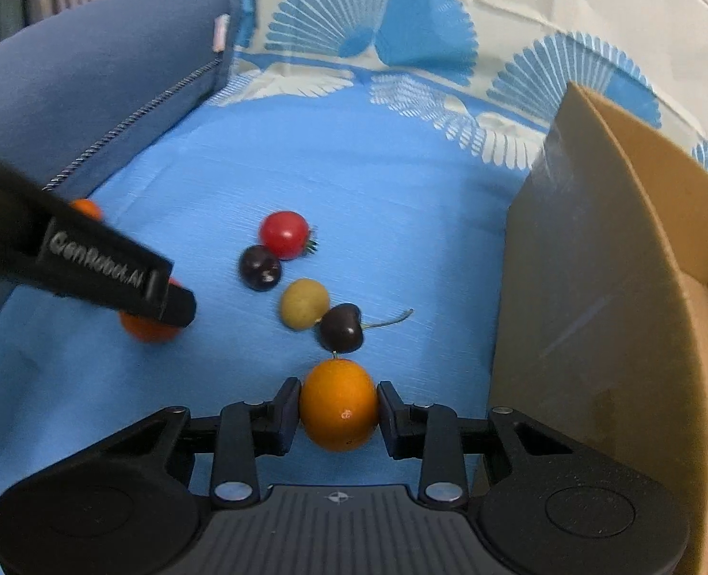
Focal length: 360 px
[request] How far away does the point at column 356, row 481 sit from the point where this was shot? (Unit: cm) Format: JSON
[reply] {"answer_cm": 15.3}
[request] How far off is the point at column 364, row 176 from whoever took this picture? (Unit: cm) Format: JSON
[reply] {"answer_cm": 28.9}
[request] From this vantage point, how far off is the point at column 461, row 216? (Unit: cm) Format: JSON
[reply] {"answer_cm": 27.7}
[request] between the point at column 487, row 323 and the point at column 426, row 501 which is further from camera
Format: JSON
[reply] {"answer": "point at column 487, row 323"}
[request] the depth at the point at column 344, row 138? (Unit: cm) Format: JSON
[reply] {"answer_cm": 31.9}
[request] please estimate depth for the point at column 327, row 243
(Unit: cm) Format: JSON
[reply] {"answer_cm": 24.1}
